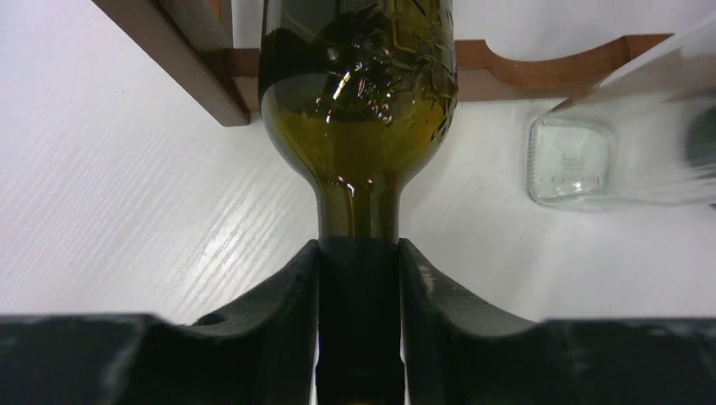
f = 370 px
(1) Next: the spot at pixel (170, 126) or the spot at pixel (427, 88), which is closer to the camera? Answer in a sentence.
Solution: The spot at pixel (427, 88) is in front.
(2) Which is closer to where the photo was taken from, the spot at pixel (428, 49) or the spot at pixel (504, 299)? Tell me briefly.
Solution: Closer: the spot at pixel (428, 49)
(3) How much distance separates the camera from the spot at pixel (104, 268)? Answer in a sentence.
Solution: The camera is 18.5 cm from the spot at pixel (104, 268).
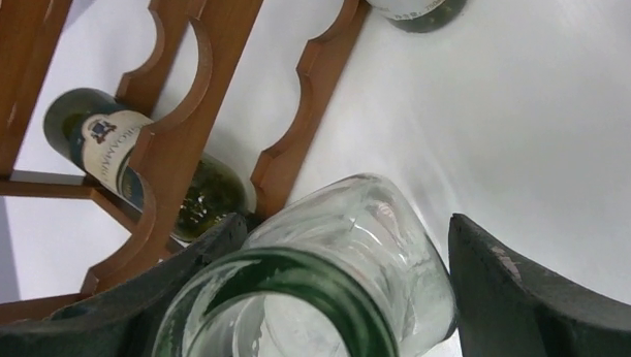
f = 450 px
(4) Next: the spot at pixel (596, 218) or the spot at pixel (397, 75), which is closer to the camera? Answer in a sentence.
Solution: The spot at pixel (596, 218) is in front.
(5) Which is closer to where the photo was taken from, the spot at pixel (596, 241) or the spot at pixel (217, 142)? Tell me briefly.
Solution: Closer: the spot at pixel (596, 241)
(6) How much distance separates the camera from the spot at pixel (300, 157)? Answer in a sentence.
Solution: The camera is 38.1 cm from the spot at pixel (300, 157).
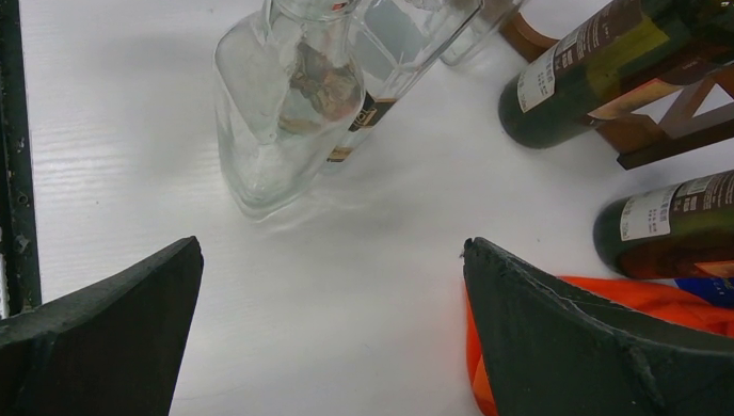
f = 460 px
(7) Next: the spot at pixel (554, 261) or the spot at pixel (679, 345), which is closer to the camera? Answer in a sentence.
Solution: The spot at pixel (679, 345) is in front.
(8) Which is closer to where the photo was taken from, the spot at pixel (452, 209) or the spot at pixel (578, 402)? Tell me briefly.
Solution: Closer: the spot at pixel (578, 402)
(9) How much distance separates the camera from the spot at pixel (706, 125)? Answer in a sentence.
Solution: The camera is 38.6 cm from the spot at pixel (706, 125).
